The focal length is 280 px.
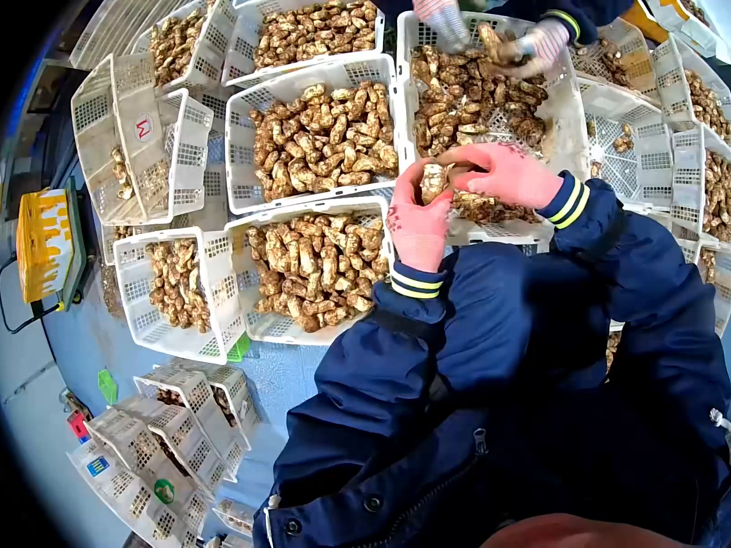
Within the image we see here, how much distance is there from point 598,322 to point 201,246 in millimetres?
755

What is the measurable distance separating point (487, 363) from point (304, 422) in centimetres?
25.1

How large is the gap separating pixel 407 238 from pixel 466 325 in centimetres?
14.9

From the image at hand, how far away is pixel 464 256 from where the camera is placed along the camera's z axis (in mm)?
373

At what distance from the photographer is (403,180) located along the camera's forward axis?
32.3 cm

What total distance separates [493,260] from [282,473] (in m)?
0.363

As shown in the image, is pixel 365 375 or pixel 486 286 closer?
pixel 365 375

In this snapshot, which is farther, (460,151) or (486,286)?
(486,286)

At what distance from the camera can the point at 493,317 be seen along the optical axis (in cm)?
34.4

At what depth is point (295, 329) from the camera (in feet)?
2.550

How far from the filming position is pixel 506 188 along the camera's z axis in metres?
0.261

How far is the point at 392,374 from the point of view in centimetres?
30.2

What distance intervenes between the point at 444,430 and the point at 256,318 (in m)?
0.713

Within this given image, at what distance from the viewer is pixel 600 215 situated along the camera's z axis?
0.669 ft

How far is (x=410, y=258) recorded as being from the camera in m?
0.323

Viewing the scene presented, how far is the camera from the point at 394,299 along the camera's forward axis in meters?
0.316

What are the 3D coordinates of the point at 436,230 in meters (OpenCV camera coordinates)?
(0.083, -0.052, 0.319)

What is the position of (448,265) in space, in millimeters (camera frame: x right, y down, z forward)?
(118, -13, 391)

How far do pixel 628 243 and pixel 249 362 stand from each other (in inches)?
44.06

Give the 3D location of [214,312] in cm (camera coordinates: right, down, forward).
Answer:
(-36.9, 9.1, 60.7)
